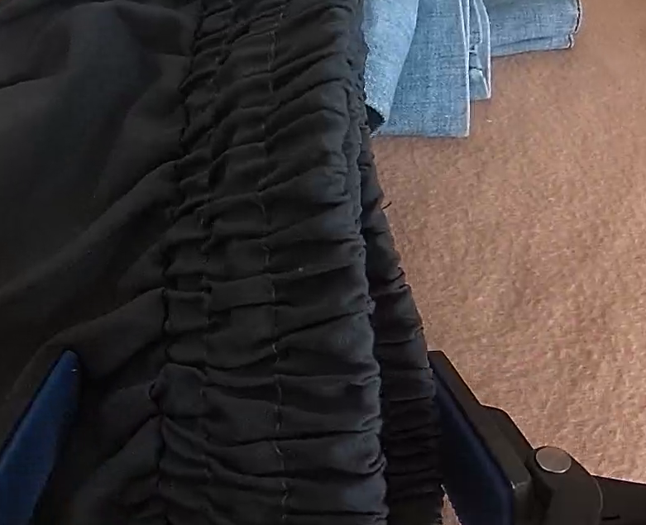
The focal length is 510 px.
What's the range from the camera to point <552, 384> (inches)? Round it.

Approximately 5 inches.

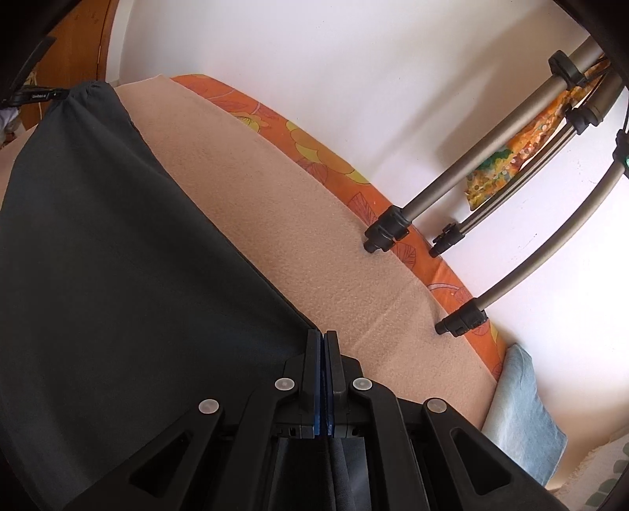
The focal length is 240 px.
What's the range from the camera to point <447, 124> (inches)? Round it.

Approximately 8 inches.

